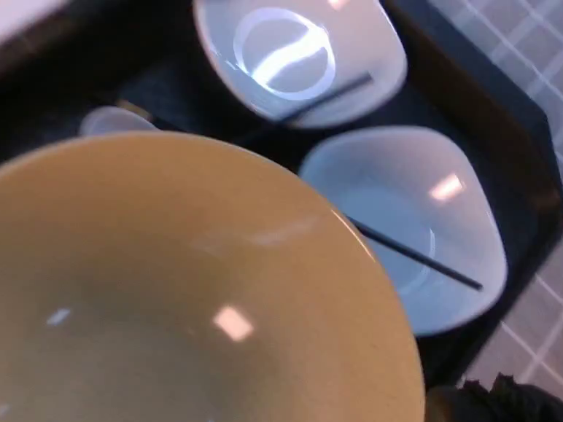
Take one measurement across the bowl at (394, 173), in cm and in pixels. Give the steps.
True size ≈ 13.3 cm
Edges: (357, 131), (487, 308)
Apparent size = √((487 − 357)² + (308 − 131)²) = 220 px
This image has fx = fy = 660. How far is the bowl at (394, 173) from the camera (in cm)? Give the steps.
Depth = focal length × true size / apparent size = 660 × 13.3 / 220 = 39.9 cm
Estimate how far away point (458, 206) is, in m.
0.40
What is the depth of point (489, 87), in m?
0.44
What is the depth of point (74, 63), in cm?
36.6
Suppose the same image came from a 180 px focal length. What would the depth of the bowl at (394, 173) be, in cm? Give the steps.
Depth = focal length × true size / apparent size = 180 × 13.3 / 220 = 10.9 cm
